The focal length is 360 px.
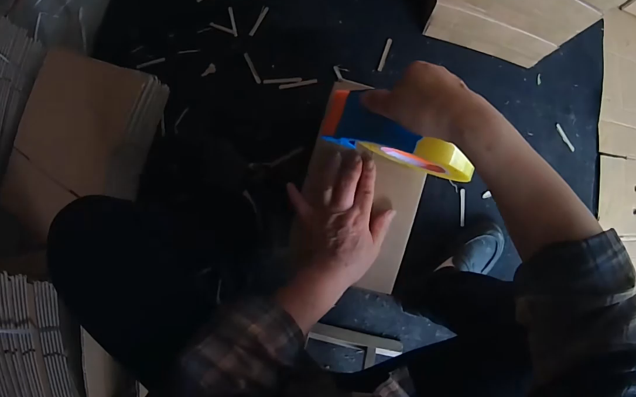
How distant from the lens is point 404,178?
439 millimetres

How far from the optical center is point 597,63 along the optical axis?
0.621m

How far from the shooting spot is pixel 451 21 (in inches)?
22.40

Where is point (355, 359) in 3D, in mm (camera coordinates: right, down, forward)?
(71, 334, 696)

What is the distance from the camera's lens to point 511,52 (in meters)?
0.598

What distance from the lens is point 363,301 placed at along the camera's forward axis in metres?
0.697

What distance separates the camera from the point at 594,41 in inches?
24.04

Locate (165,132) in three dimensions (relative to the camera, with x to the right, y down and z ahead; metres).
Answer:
(-0.323, -0.134, 0.707)

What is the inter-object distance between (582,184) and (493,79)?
1.046ft

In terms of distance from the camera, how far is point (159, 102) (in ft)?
2.158

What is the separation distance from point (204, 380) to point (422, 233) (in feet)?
1.652

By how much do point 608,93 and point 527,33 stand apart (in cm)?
35.7

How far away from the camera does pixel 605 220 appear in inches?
25.77

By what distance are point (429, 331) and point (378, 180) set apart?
416mm

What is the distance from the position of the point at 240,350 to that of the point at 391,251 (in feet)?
0.741

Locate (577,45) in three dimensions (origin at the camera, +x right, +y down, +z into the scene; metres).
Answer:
(0.596, -0.350, 0.623)

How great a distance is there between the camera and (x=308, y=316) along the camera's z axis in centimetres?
38.2
